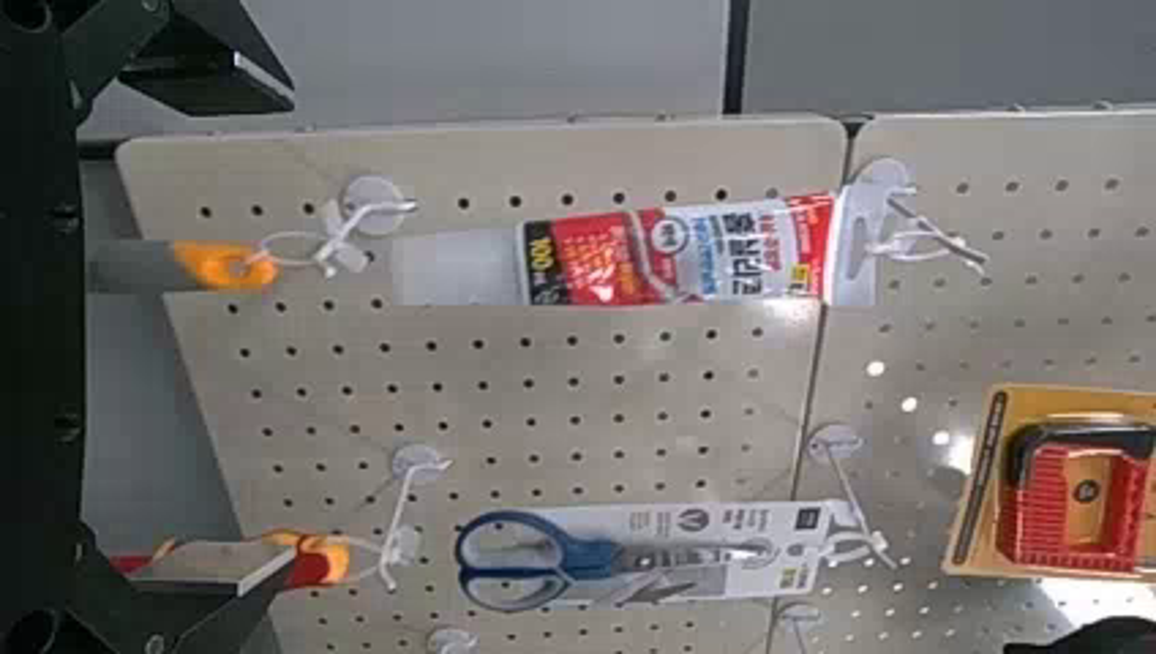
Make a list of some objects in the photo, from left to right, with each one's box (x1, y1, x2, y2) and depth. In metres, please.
orange gray handle tool: [90, 240, 278, 294]; 0.257 m
orange gray handle tool: [112, 531, 352, 591]; 0.316 m
beige pegboard: [120, 117, 845, 654]; 0.374 m
white pegboard hook: [248, 177, 417, 278]; 0.321 m
blue handled scissors: [455, 510, 766, 613]; 0.318 m
white pegboard hook: [774, 602, 823, 654]; 0.478 m
beige pegboard: [807, 112, 1156, 654]; 0.344 m
white pegboard hook: [807, 422, 897, 570]; 0.406 m
red plastic tool: [998, 422, 1156, 572]; 0.326 m

